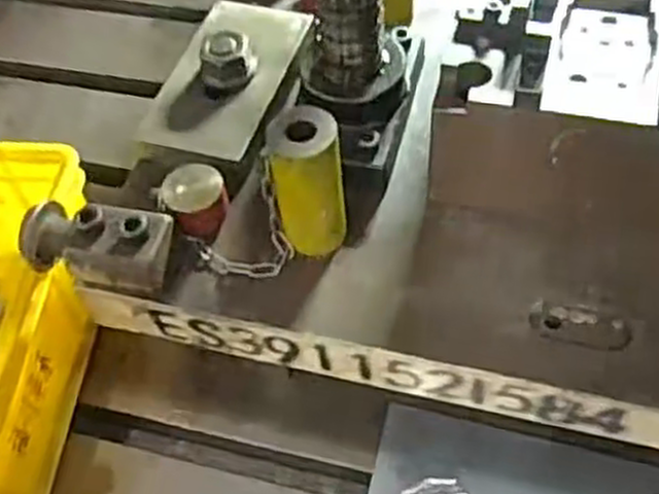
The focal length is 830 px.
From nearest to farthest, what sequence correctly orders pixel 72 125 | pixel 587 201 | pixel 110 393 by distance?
pixel 587 201 < pixel 110 393 < pixel 72 125

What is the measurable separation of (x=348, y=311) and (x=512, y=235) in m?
0.119

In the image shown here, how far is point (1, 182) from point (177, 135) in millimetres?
169

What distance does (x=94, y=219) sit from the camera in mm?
501

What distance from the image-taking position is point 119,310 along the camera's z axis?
1.764 ft

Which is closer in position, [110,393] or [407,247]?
[407,247]

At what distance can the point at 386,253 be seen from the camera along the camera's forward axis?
522 mm

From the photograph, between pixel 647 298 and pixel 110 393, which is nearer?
pixel 647 298

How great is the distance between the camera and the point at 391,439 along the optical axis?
582mm

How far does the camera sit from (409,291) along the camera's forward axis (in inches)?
19.81

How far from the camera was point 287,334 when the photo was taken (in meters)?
0.507

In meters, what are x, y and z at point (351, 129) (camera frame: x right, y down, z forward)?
(0.015, -0.079, 0.553)

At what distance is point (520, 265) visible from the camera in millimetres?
515

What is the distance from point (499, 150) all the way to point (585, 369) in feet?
0.499

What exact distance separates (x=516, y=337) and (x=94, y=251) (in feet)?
0.848

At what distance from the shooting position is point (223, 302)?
0.506 meters

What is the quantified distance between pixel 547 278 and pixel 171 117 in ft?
0.886

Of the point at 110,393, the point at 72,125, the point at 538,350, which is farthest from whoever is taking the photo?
the point at 72,125

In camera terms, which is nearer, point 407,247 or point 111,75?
point 407,247

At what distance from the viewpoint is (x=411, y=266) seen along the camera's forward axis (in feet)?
1.689

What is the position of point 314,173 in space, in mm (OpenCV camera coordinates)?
(-8, -41, 462)

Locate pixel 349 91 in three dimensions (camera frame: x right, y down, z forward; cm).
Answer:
(1.4, -10.6, 56.0)

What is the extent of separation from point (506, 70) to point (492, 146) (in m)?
0.078
